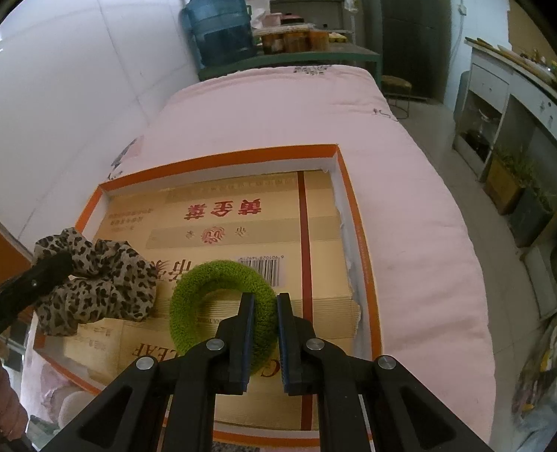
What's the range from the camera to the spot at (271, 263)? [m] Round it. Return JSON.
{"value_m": 0.17}
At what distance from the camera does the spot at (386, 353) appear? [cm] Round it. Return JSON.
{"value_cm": 12}
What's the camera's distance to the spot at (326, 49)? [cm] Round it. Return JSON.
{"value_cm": 77}
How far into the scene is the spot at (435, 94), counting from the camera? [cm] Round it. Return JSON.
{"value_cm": 153}
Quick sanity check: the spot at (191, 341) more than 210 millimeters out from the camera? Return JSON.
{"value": false}
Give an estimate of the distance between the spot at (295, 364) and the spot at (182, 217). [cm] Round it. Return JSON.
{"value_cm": 18}
